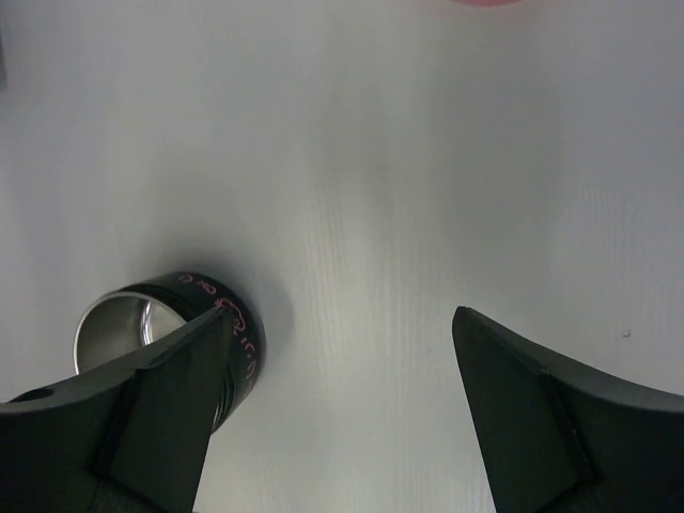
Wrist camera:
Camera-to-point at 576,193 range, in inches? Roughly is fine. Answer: 9 inches
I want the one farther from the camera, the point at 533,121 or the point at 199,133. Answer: The point at 199,133
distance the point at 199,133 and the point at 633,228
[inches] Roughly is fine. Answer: 11 inches
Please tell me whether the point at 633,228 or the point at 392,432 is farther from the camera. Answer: The point at 392,432
